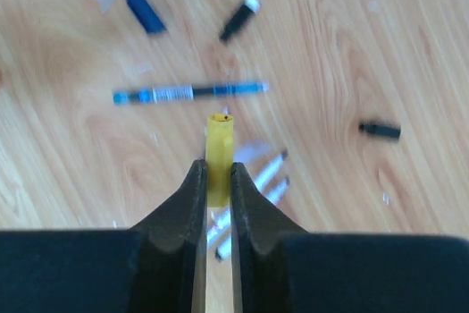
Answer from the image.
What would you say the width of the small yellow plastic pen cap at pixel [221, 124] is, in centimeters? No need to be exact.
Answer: About 1 centimeter.
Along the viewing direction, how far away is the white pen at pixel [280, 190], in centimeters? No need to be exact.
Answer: About 28 centimeters.
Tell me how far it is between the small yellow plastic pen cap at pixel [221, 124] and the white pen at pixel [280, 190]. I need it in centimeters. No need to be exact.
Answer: About 16 centimeters.
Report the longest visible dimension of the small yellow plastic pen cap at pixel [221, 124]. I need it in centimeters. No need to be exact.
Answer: About 4 centimeters.
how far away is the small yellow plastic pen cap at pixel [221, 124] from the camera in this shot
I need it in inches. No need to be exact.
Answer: About 5 inches.
